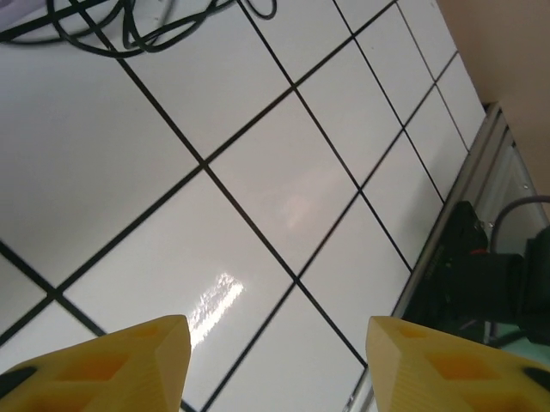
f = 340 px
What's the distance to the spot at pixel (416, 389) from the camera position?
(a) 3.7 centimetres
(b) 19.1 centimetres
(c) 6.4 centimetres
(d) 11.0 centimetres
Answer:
(c)
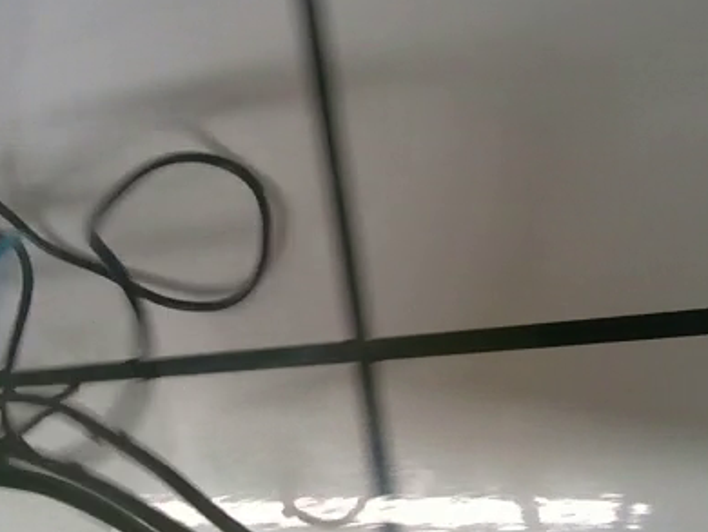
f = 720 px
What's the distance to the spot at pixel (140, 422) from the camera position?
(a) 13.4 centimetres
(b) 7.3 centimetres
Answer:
(a)
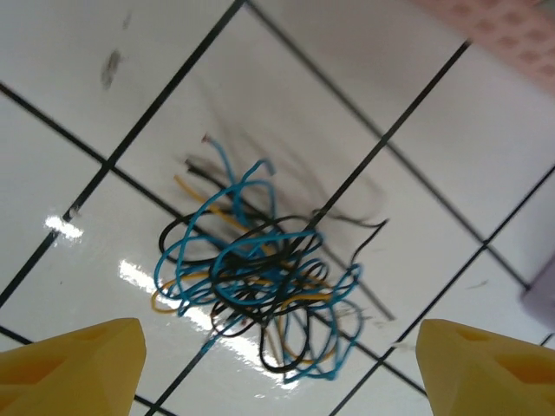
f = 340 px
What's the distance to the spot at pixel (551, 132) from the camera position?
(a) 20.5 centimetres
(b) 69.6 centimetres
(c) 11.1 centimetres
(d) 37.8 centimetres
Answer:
(a)
